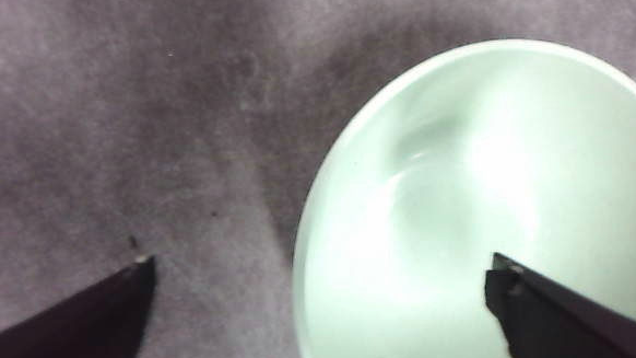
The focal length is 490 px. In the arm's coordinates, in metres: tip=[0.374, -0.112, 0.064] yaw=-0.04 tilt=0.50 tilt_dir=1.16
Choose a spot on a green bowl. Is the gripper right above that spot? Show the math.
Green bowl: pixel (517, 148)
Going straight down, the gripper lands at: (314, 267)
Error right in the picture: about 0.084 m
Error up in the picture: about 0.040 m
Picture right, in the arm's axes = (cos(yaw), sin(yaw)) = (cos(-0.04), sin(-0.04)) = (0.999, -0.040)
Picture up, in the arm's axes = (-sin(yaw), cos(yaw)) = (0.040, 0.999)
Move = error right * picture right + error up * picture up = 0.084 * (0.999, -0.040) + 0.040 * (0.040, 0.999) = (0.086, 0.037) m
Target = tip + move = (0.374, -0.112) + (0.086, 0.037) = (0.460, -0.075) m
Distance to move = sqrt(0.086^2 + 0.037^2) = 0.094 m
Lined up (within 0.02 m)? 0.094 >= 0.02, so no
